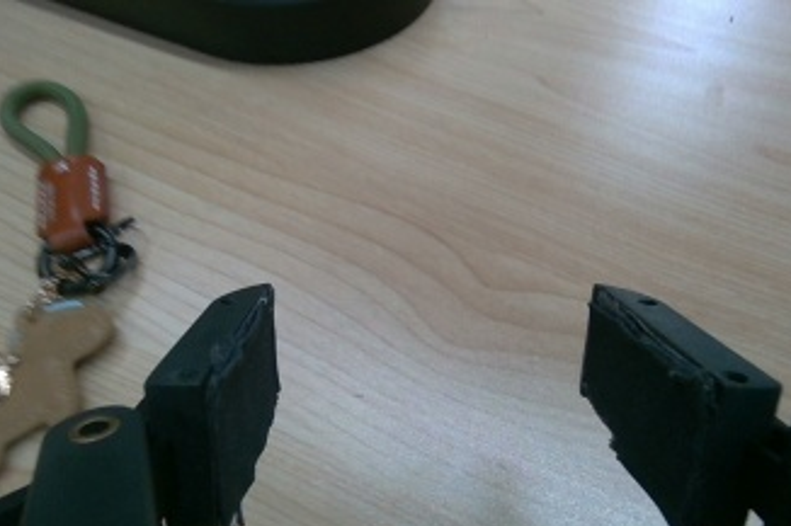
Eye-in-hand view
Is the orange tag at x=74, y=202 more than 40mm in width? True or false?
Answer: false
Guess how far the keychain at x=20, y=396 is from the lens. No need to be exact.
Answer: 160mm
